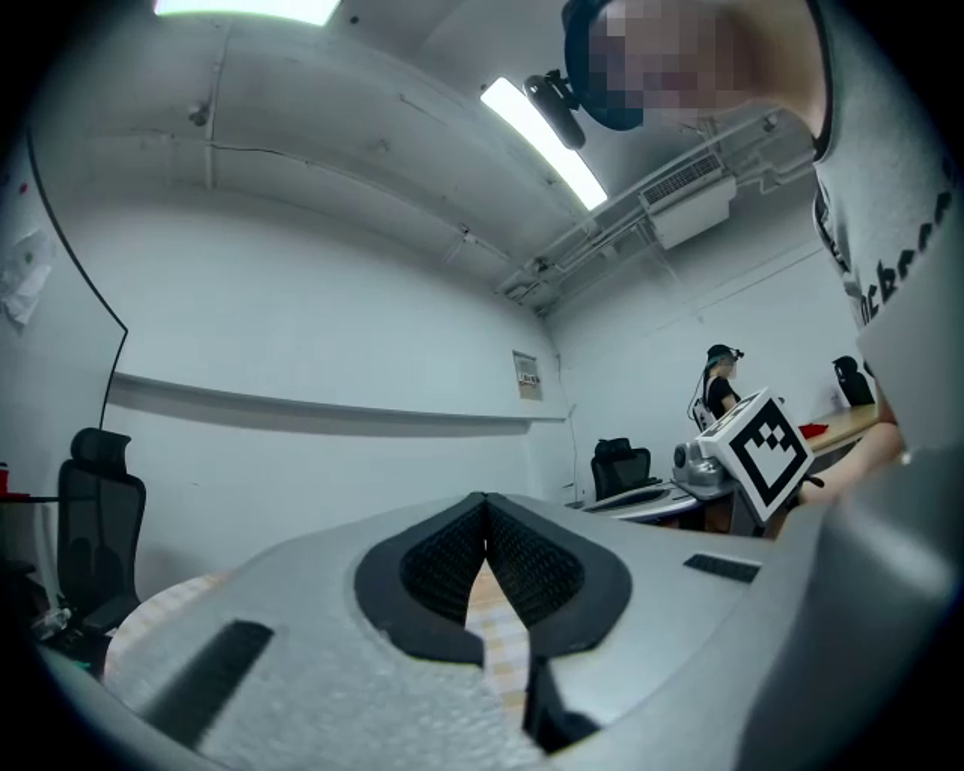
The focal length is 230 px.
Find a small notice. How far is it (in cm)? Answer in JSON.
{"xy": [526, 375], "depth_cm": 231.7}
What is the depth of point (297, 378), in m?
1.05
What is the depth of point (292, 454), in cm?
100.5
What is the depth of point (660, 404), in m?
1.86
